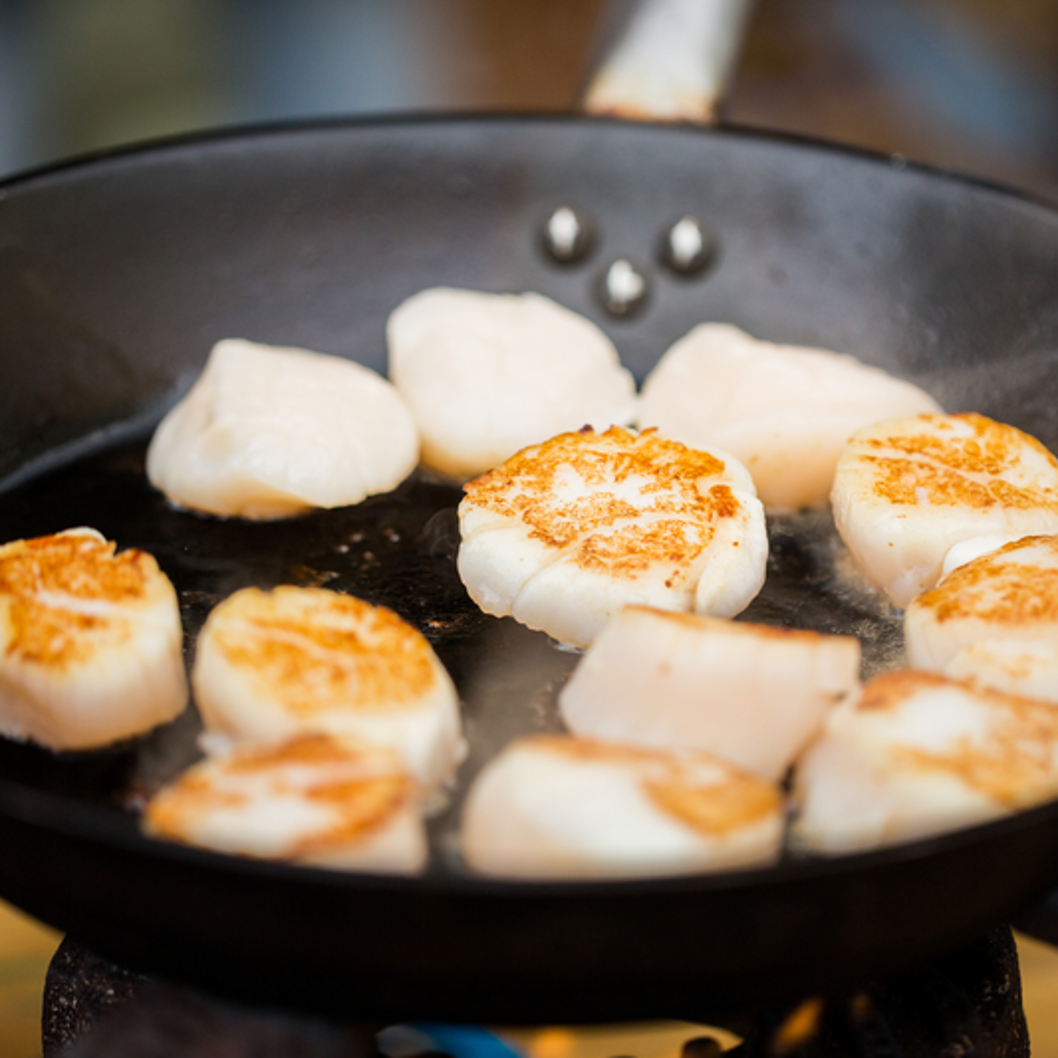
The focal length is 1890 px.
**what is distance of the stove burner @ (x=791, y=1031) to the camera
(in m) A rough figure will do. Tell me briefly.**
The stove burner @ (x=791, y=1031) appears at a camera distance of 0.28m.

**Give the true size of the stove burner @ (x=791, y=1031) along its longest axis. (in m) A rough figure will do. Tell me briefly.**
The maximum extent of the stove burner @ (x=791, y=1031) is roughly 0.14m.

